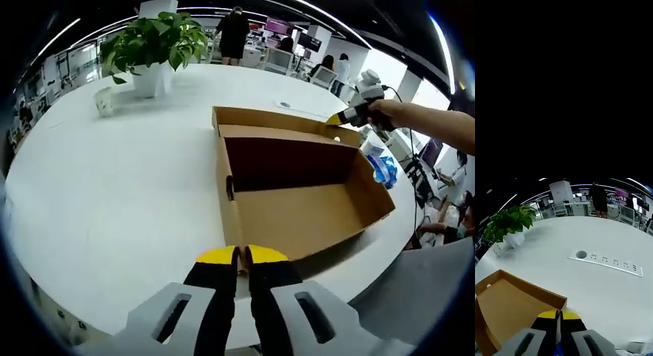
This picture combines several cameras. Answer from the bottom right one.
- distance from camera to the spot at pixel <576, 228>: 0.453 meters
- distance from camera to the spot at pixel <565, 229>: 0.463 meters
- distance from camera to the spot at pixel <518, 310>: 0.152 meters
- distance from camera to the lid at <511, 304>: 0.165 meters
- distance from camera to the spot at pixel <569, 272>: 0.243 meters
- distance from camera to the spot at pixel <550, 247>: 0.351 meters
